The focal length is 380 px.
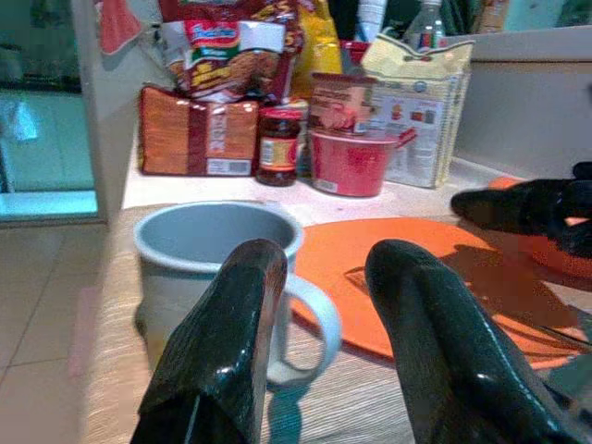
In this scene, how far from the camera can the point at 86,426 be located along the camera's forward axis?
172mm

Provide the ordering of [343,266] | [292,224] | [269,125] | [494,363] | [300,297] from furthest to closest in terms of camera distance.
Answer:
[269,125] > [343,266] > [292,224] > [300,297] > [494,363]

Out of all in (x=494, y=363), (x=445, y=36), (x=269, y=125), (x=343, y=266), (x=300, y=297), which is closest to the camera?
(x=494, y=363)

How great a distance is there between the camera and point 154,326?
182 mm

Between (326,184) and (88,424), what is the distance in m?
0.391

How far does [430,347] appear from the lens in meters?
0.064

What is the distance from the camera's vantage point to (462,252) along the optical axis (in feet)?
1.135

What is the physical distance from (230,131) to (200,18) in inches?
5.60

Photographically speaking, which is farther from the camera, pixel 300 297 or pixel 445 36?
pixel 445 36

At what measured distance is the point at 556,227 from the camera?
21.9cm

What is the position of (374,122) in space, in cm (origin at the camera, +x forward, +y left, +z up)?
(57.3, -11.4, 15.2)

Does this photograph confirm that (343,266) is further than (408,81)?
No

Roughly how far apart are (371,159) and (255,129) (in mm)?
166

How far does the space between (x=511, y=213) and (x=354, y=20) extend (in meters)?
0.585

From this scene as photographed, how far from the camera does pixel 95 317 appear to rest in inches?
9.76

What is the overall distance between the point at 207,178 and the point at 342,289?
0.323m

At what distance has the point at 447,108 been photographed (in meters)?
0.519

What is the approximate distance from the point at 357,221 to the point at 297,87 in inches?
10.25

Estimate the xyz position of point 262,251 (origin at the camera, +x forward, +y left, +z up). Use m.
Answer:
(0.094, 0.009, -0.007)

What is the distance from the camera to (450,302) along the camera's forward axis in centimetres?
6.8

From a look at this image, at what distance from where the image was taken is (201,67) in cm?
48.4

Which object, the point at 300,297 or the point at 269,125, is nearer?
the point at 300,297

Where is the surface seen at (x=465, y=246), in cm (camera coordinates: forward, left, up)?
(35.9, -15.9, -2.2)
